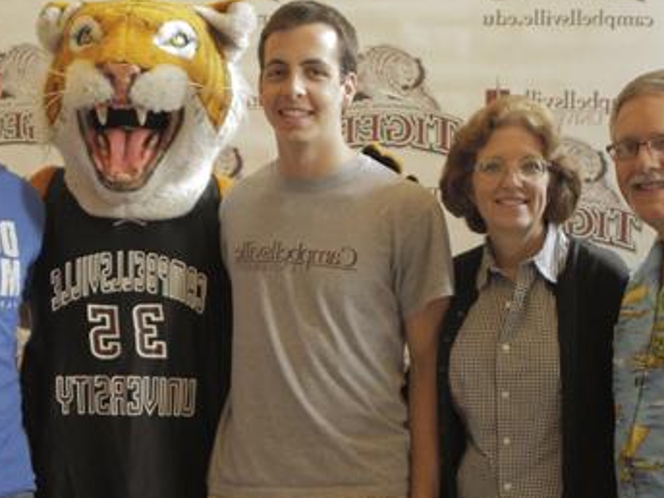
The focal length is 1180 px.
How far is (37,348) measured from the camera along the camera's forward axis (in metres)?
2.43

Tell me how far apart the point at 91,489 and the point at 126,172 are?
64 centimetres

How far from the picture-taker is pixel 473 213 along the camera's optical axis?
238 cm

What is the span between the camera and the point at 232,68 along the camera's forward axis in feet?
8.44

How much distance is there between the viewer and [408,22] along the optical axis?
3689mm

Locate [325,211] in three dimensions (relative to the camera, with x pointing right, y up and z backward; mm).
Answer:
(-14, 73, -2288)

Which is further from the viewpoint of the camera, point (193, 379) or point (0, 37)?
point (0, 37)

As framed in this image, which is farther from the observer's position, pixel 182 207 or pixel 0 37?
pixel 0 37

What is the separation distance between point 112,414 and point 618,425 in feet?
3.15

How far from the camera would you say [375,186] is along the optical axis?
2.33m

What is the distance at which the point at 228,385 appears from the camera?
2441mm

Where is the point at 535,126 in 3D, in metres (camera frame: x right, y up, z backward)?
(0.38, 0.23, -2.22)

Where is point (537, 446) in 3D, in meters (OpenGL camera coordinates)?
(0.37, -0.36, -2.16)

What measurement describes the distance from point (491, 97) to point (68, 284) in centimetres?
182

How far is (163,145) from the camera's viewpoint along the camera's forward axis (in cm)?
242

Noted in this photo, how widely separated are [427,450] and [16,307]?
0.85 metres

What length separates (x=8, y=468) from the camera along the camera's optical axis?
224cm

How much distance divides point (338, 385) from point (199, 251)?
1.37 ft

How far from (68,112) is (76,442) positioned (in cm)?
67

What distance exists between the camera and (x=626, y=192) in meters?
2.02
